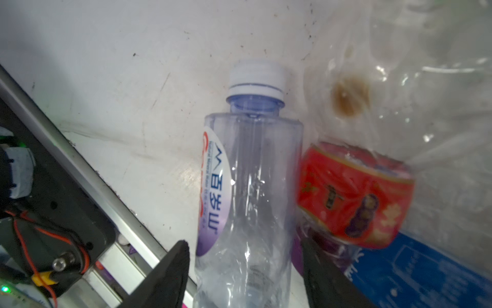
1. If y grows downward from the top of the photo, does the light-blue label at (216, 189) have a bigger y than the white cap at (257, 77)?
yes
2. Which has less clearance from the photo's top edge, the white cap at (257, 77) or the light-blue label at (216, 189)?
the white cap
